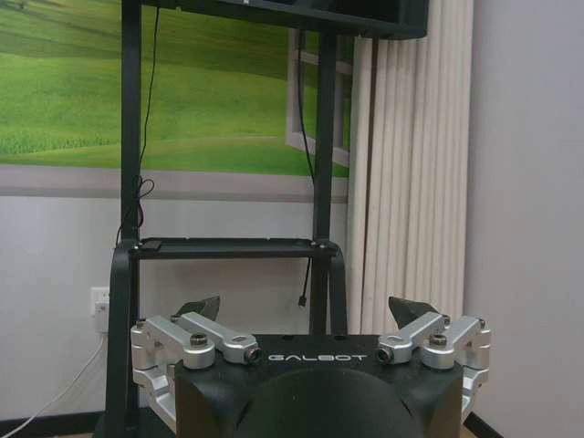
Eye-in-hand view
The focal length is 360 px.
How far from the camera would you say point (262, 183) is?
About 1.092 meters.
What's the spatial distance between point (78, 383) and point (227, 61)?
About 1.030 meters.
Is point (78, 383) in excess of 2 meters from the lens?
No.
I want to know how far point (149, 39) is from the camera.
About 0.985 meters.
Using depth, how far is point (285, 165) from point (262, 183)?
About 0.091 meters.
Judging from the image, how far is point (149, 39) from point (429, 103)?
About 0.817 meters.
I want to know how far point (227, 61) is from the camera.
About 1.038 meters.
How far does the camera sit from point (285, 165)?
About 1.102 meters.
